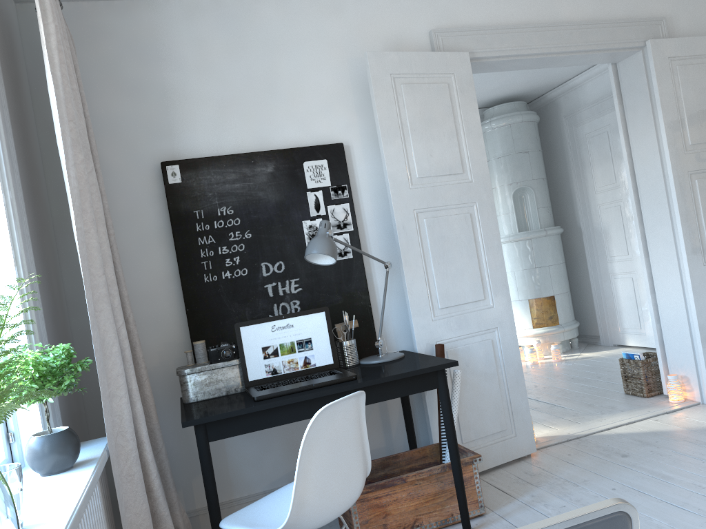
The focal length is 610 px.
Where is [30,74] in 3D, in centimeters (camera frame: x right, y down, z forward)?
(-154, -96, 292)

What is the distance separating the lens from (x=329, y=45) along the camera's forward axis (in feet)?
11.0

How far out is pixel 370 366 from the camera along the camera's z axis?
2893mm

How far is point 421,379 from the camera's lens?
2.63 m

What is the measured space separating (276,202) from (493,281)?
1.29m

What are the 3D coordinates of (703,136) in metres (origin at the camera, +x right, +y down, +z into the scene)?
(2.26, -0.89, 3.93)

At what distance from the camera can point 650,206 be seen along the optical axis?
4.08m

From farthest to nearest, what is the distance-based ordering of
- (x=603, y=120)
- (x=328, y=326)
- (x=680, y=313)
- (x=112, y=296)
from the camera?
1. (x=603, y=120)
2. (x=680, y=313)
3. (x=328, y=326)
4. (x=112, y=296)

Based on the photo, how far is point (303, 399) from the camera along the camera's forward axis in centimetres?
243

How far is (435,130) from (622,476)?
202 cm

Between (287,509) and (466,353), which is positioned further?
(466,353)

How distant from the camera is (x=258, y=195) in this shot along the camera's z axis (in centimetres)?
314

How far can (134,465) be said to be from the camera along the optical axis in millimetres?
2232

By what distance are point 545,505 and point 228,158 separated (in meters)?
2.27

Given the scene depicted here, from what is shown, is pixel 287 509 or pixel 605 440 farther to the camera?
pixel 605 440

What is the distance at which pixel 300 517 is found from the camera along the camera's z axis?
6.15 ft

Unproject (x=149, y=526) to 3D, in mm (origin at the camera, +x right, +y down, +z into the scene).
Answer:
(-753, 928, 2258)

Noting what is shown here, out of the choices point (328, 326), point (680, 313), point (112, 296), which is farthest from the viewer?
point (680, 313)

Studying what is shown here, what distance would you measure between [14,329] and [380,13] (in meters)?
2.52

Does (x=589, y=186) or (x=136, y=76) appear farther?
(x=589, y=186)

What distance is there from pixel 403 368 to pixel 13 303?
1.52m

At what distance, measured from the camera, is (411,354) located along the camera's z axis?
9.98 ft

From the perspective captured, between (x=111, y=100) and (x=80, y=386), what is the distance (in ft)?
4.60
